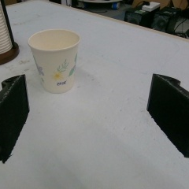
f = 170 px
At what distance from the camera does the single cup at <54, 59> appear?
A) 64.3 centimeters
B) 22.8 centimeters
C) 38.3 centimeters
B
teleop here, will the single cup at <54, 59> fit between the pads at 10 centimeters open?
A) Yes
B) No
A
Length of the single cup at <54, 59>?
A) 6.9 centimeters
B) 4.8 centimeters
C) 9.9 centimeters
C
